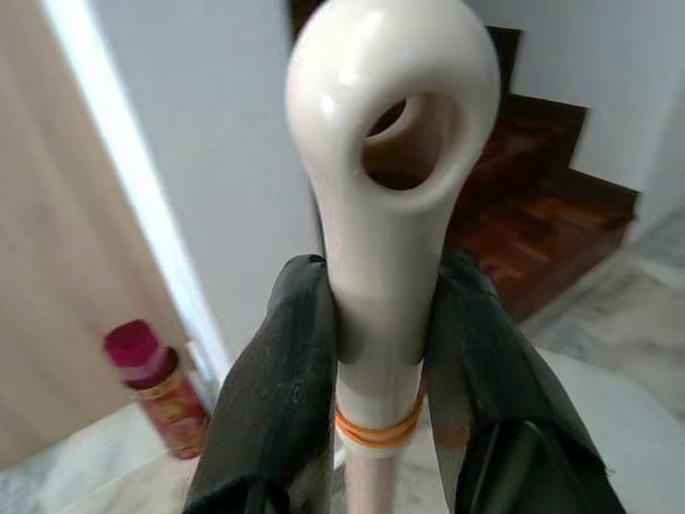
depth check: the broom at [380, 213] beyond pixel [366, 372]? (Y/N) N.
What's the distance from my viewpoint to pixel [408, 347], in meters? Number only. 0.086
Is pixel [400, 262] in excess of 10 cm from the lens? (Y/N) N.
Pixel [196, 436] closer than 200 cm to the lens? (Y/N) Y.
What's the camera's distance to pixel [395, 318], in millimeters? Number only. 80
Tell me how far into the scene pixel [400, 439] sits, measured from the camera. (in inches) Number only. 4.4
